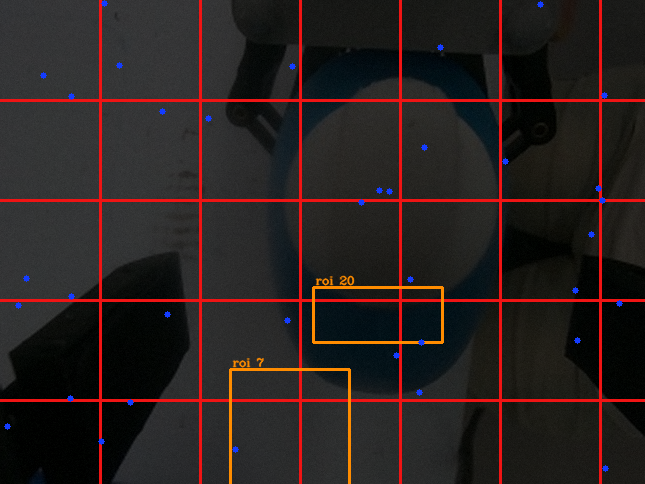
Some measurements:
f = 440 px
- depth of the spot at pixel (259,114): 153 mm
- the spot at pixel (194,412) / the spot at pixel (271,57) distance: 307 mm
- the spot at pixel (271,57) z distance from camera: 139 mm
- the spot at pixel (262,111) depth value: 153 mm
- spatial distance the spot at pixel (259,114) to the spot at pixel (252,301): 221 mm
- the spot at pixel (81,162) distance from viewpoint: 362 mm
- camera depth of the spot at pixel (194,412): 358 mm
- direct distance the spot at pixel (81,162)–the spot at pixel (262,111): 275 mm
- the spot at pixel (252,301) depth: 352 mm
